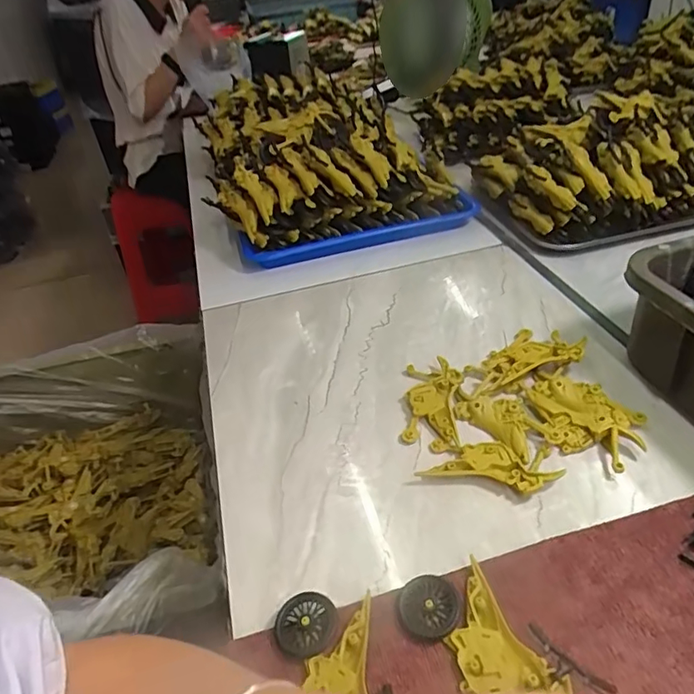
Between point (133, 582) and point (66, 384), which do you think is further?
point (66, 384)

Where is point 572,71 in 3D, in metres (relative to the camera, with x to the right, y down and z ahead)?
(0.453, -0.555, 1.059)

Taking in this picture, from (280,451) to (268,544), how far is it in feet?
0.277

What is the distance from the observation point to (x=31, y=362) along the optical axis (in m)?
0.739

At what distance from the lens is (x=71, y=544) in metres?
0.703

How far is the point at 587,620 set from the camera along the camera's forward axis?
31.2cm

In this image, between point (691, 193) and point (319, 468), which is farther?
point (691, 193)

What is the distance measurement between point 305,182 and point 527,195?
0.277 m

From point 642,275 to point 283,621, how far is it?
366 mm

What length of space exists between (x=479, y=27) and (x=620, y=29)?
160.3 centimetres

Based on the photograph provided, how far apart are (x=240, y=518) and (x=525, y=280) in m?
0.411

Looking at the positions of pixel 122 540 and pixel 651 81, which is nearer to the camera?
pixel 122 540

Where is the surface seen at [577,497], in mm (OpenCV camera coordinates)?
(169, 110, 384)

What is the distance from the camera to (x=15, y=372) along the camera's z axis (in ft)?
2.407

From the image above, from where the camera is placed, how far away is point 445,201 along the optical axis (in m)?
0.693

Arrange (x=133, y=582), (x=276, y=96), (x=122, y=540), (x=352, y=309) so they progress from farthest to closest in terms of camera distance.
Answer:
(x=276, y=96) > (x=122, y=540) > (x=352, y=309) > (x=133, y=582)

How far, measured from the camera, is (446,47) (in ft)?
3.618

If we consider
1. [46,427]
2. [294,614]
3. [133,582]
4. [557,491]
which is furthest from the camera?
[46,427]

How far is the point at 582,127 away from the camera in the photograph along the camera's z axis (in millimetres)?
668

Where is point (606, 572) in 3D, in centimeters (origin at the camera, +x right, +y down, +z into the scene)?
(16.3, 14.2, 33.2)

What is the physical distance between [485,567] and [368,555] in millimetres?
78

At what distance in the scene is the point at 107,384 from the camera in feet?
2.534

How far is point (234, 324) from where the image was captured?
23.46 inches
